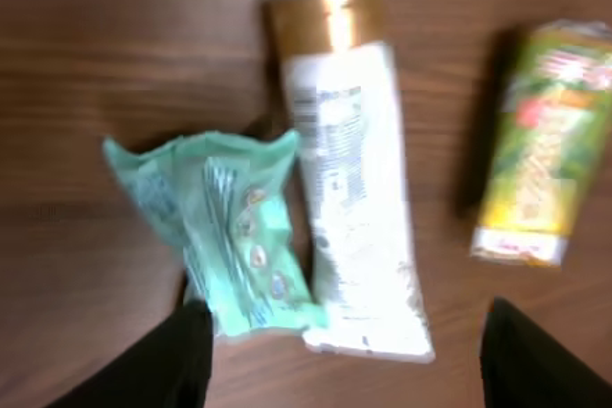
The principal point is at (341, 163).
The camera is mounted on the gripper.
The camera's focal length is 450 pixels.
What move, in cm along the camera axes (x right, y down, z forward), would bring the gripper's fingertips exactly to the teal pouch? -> [-4.5, -0.7, 8.2]
